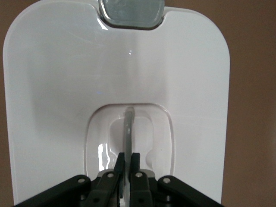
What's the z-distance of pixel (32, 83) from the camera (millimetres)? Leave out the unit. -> 152
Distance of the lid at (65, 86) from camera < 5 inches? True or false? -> false
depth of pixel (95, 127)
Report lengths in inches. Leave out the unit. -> 6.7
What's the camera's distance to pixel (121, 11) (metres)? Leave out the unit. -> 0.157
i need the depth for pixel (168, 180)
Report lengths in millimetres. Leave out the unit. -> 110
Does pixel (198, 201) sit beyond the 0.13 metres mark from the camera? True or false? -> false
